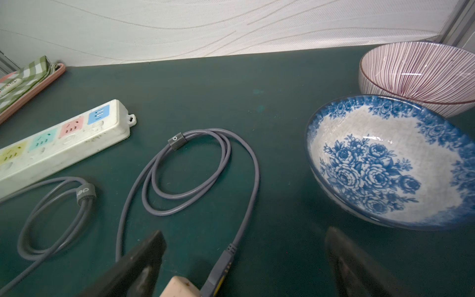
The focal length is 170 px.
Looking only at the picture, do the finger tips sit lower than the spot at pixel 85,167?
yes
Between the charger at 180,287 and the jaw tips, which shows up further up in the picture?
the jaw tips
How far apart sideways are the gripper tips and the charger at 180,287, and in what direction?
4.8cm to the left
